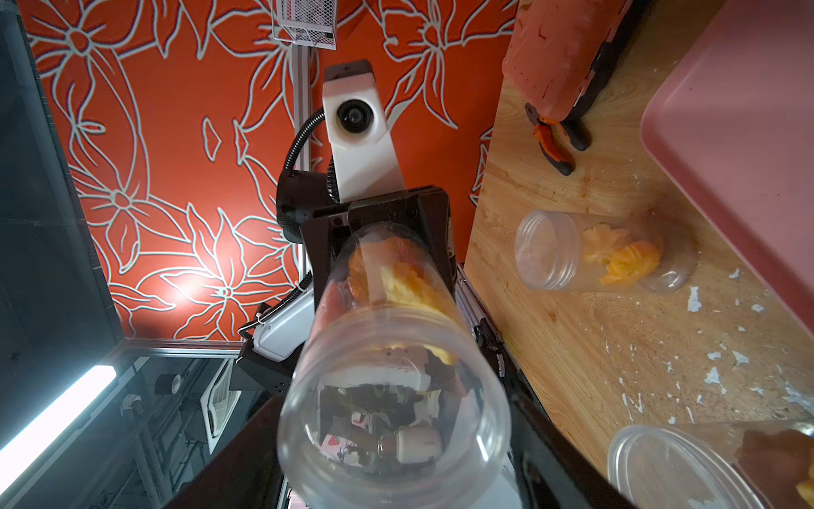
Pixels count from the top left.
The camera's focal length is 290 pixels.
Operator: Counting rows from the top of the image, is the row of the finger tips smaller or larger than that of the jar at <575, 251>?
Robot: larger
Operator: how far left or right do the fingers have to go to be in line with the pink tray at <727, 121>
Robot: 24.7 cm right
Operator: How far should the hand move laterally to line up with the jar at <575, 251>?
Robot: 13.4 cm right
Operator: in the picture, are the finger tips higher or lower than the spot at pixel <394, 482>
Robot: higher
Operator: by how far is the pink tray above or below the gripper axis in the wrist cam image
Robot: 7.2 cm up
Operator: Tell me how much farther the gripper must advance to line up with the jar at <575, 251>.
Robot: 13.3 cm
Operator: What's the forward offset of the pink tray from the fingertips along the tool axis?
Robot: 17.1 cm
